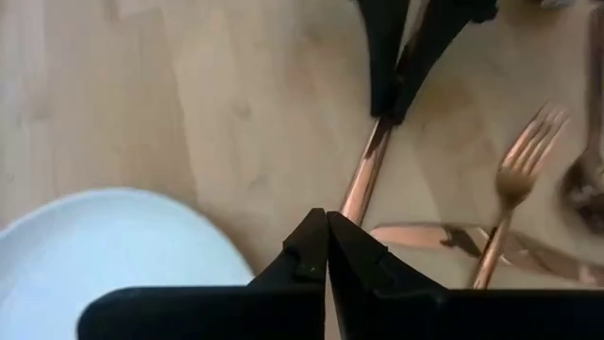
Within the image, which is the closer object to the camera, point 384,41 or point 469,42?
point 384,41

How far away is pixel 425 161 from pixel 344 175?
0.158 feet

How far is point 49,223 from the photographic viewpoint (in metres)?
0.17

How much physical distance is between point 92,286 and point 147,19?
184mm

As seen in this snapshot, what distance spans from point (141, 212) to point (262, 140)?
81 millimetres

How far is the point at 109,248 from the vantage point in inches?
6.92

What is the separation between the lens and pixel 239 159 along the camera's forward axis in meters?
0.19

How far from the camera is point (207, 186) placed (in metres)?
0.19

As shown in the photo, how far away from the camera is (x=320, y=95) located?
0.20m

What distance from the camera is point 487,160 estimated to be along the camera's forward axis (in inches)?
7.03

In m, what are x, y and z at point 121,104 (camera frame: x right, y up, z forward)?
(-0.126, 0.047, 0.208)

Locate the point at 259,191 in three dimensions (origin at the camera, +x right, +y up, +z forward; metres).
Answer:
(-0.028, -0.011, 0.186)

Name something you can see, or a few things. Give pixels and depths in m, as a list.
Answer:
- white plate [104, 246]: 0.176 m

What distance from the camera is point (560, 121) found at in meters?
0.18

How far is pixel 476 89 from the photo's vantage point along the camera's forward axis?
18.9 centimetres

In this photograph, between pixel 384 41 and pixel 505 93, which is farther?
pixel 505 93

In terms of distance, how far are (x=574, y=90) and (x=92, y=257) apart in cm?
30.4
